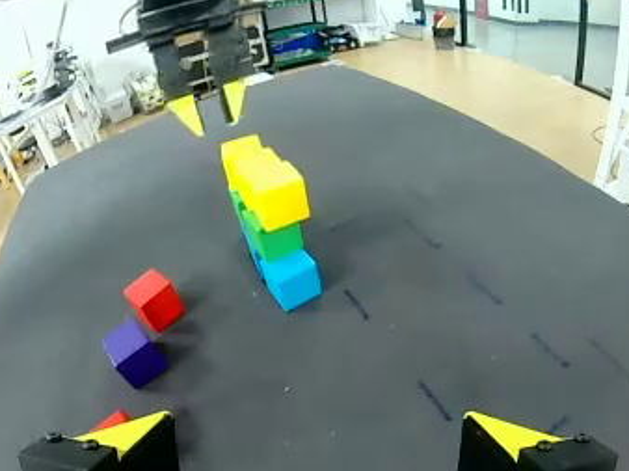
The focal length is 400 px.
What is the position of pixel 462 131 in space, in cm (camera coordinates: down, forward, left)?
(-13.6, 46.2, -18.4)

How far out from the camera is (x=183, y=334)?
269 mm

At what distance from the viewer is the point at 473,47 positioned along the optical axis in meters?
3.845

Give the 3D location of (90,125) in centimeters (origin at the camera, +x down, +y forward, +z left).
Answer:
(-91.7, 268.7, 177.4)

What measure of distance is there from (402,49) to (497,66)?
1118mm

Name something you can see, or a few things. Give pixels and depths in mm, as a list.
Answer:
- cubes (268, 211): 239 mm

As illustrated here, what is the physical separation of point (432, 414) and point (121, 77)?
4164 millimetres

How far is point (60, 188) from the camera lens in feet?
1.781

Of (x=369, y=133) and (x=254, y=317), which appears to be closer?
(x=254, y=317)

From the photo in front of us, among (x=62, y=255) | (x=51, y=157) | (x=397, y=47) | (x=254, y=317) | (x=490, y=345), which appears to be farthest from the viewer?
(x=397, y=47)

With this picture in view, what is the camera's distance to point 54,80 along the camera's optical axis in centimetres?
171.5

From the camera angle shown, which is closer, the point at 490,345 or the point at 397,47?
the point at 490,345

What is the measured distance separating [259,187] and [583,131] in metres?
2.637

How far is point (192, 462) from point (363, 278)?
0.173 metres

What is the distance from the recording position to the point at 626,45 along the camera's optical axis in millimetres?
907

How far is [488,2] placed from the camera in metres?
3.408

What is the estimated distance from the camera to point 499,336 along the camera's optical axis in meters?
0.226

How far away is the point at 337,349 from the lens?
241 mm
